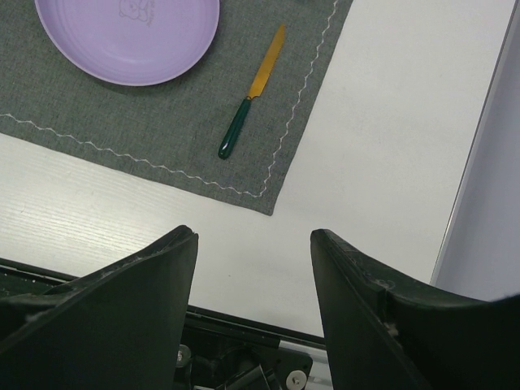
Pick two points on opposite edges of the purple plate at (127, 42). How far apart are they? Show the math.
Actual size ~ 17.1 cm
Opposite edges: (54, 43), (210, 43)
Size in the image = 210 - 54 = 156 px
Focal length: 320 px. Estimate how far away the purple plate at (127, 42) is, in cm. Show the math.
Distance from the camera = focal length * actual size / size in the image = 320 * 17.1 / 156 = 35.1 cm
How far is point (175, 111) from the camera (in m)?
0.397
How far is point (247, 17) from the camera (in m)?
0.411
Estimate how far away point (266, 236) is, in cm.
42.6
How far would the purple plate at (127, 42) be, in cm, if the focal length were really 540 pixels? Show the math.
Distance from the camera = focal length * actual size / size in the image = 540 * 17.1 / 156 = 59.2 cm
